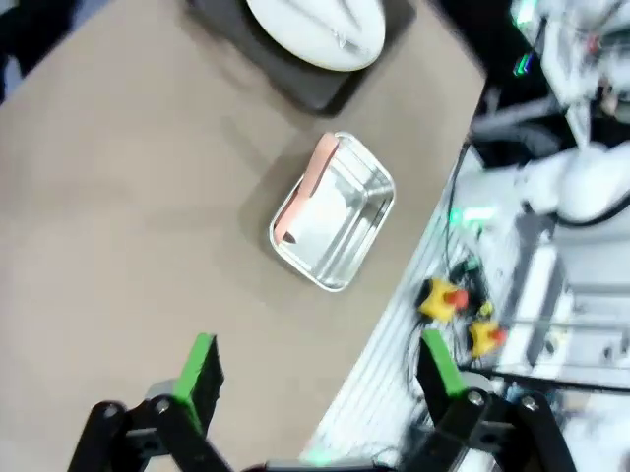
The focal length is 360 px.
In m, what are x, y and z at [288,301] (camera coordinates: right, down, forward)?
(-0.033, 0.078, 0.458)

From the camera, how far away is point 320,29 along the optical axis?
48.1cm

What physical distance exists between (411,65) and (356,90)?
0.587ft

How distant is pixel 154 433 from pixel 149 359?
317 mm

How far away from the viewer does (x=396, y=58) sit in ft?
1.911

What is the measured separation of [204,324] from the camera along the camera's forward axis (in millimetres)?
399

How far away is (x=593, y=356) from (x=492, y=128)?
1.401 metres

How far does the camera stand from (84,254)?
1.089 feet

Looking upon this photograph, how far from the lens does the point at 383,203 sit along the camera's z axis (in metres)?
0.489

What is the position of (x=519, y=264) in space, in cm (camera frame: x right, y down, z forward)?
(67.4, 7.5, 104.3)

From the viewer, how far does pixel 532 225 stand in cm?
109.1

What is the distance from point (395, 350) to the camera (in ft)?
2.435

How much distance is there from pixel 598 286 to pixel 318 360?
141.1 cm

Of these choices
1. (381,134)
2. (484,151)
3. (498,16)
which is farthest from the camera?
(484,151)

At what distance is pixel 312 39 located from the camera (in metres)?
0.470

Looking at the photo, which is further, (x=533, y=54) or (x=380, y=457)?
(x=533, y=54)

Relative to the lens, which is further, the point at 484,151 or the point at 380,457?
the point at 484,151

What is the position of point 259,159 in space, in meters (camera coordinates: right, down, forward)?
(-0.070, -0.104, 0.445)

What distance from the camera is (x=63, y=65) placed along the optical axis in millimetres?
315

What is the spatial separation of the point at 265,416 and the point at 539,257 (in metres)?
1.048

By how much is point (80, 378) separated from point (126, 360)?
0.201ft

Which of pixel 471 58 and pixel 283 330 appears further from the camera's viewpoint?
pixel 471 58

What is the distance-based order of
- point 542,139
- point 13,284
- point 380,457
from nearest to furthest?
point 13,284, point 380,457, point 542,139
